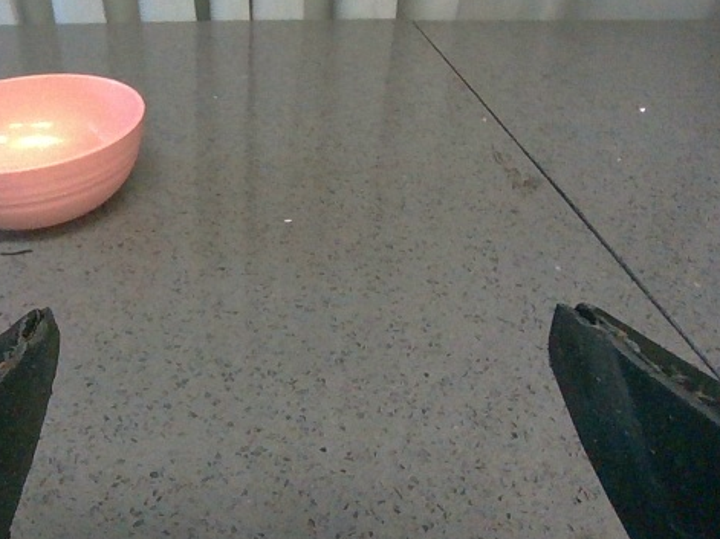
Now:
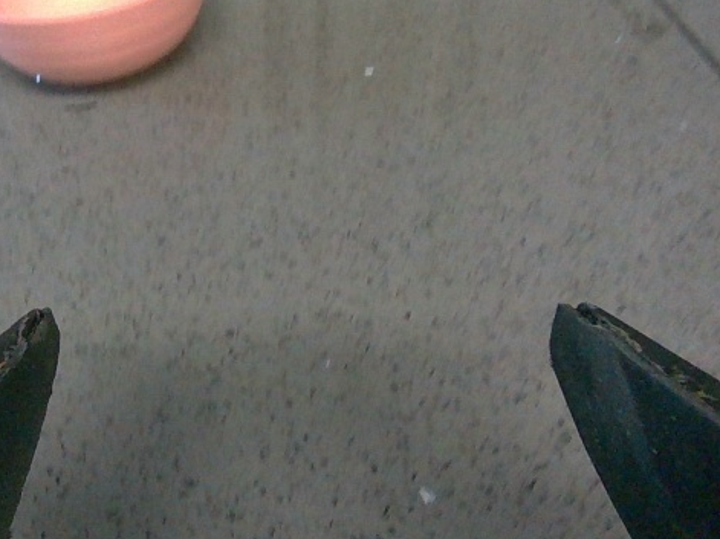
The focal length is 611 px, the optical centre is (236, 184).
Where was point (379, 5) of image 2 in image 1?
[297, 160]
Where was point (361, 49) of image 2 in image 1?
[281, 200]
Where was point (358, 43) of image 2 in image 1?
[278, 194]
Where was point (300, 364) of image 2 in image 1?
[222, 503]
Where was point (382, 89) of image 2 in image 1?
[300, 236]
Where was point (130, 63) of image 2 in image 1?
[66, 212]
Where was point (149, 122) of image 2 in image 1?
[82, 268]
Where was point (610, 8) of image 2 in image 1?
[493, 165]
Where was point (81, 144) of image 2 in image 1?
[15, 288]
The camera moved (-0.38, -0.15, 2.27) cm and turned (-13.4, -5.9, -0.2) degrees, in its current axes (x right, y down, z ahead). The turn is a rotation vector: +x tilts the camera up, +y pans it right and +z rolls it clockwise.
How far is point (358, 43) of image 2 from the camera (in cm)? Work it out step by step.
In image 1: (278, 194)
Lens distortion: small
With the camera's turn undone = (278, 194) rotated by (13.4, 5.9, 0.2) degrees = (344, 48)
Shift in x = 344 - 358 = -14 px
Pixels from centre = 344 - 236 = 108 px
Depth = (focal length × move right - pixels from centre × move ahead) / shift = (611 × (-0.38) - 108 × 2.27) / (-14) = (-232.18 - 245.16) / (-14) = -477.34 / (-14) = 34.1 cm
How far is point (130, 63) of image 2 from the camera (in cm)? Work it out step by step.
In image 1: (66, 212)
Lens distortion: small
With the camera's turn undone = (66, 212) rotated by (13.4, 5.9, 0.2) degrees = (130, 68)
Shift in y = 68 - 63 = 5 px, too small to triangulate
Estimated depth ≈ 29.9 cm
